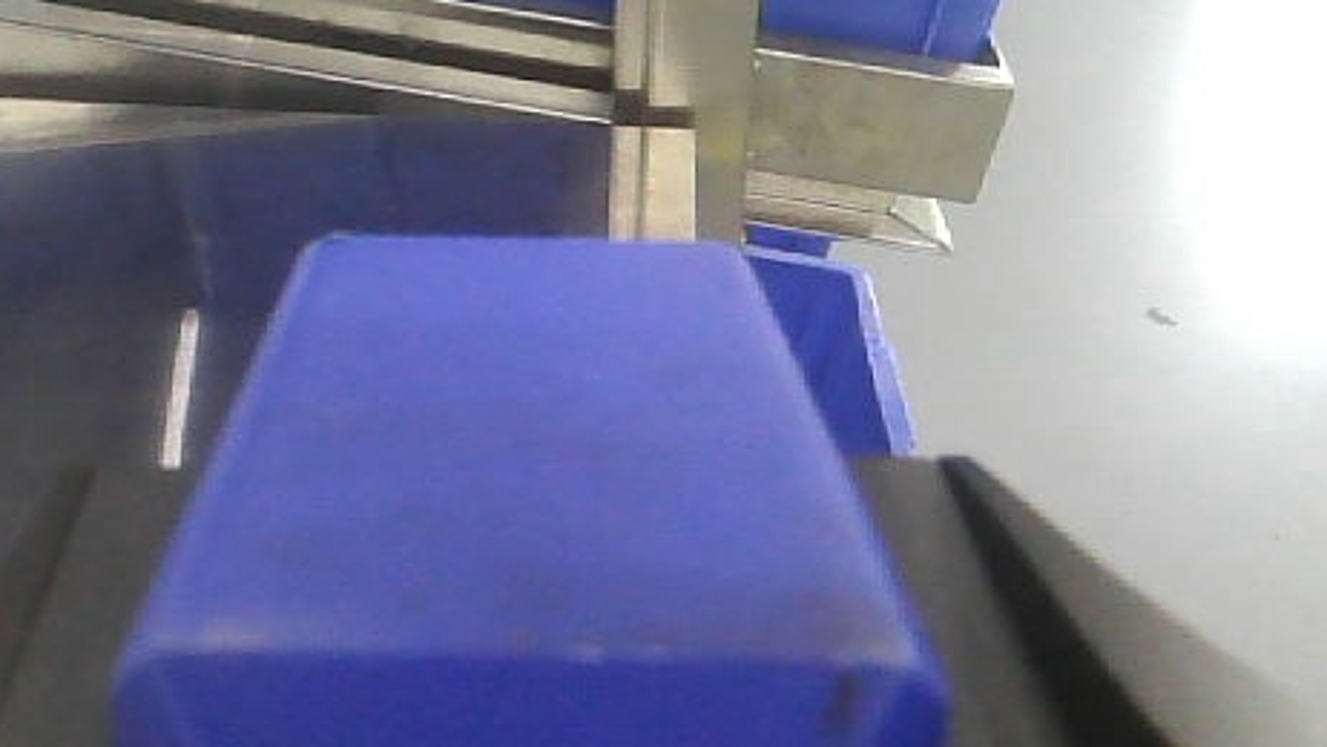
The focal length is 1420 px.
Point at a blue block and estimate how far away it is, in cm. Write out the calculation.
Position in the image: (527, 619)
Endpoints: (162, 573), (891, 573)
Size in pixels = 891 - 162 = 729 px
True size ≈ 3.9 cm
Distance from the camera = focal length × true size / size in pixels = 1420 × 3.9 / 729 = 7.6 cm
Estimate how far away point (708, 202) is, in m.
0.695
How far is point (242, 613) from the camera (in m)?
0.072
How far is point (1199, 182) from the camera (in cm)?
215.1
